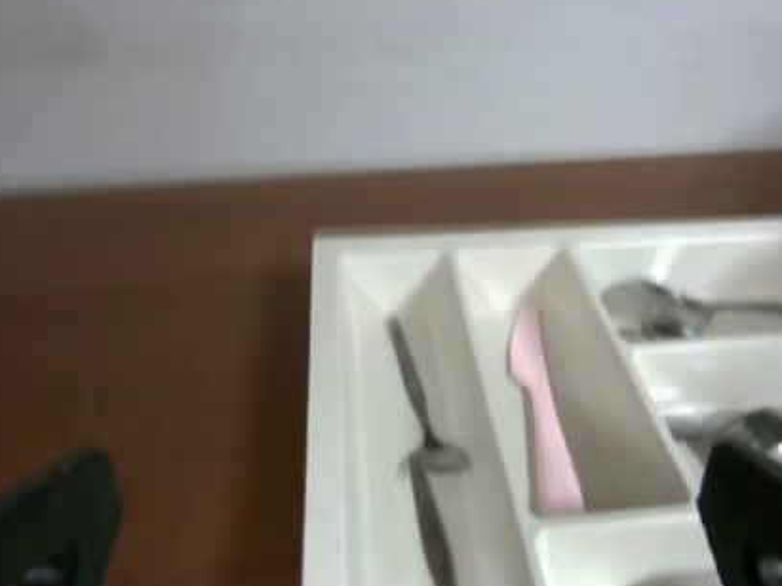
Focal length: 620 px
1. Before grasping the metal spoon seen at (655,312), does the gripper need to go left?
no
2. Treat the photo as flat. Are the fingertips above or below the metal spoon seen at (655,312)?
below
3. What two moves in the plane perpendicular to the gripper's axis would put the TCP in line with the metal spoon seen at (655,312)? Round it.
right 17 cm; down 15 cm
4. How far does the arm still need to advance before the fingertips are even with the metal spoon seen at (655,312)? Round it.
30 cm
